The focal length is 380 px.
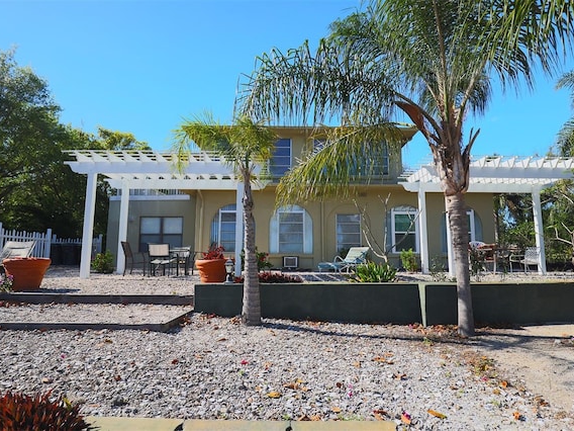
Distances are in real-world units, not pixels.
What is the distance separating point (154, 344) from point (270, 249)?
9824 millimetres

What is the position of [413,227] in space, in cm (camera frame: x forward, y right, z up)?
(1490, 501, -46)

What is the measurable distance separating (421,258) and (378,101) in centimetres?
797

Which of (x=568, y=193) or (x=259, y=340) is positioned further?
(x=568, y=193)

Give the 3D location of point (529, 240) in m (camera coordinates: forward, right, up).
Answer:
(15.32, 9.91, -1.01)

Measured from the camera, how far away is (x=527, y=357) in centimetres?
455

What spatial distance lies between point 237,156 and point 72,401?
4094mm

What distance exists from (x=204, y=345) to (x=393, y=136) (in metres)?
4.43

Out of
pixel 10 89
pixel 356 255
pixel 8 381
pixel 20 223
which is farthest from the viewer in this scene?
pixel 20 223

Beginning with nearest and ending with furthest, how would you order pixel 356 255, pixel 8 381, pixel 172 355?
pixel 8 381
pixel 172 355
pixel 356 255

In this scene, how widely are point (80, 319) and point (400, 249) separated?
11.7m

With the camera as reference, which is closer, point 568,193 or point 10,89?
point 568,193

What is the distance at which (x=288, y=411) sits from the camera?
10.2 ft

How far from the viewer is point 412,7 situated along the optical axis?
18.0ft

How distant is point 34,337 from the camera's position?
523 cm

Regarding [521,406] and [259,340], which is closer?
[521,406]

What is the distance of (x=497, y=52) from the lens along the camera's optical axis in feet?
17.6

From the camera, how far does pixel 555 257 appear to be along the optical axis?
614 inches

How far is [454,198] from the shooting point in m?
5.83

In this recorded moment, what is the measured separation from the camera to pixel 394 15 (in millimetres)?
5464

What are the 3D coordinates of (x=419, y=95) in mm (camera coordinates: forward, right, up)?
(6667, 2348, 2113)

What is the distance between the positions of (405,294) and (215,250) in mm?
4467

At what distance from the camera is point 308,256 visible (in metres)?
14.6
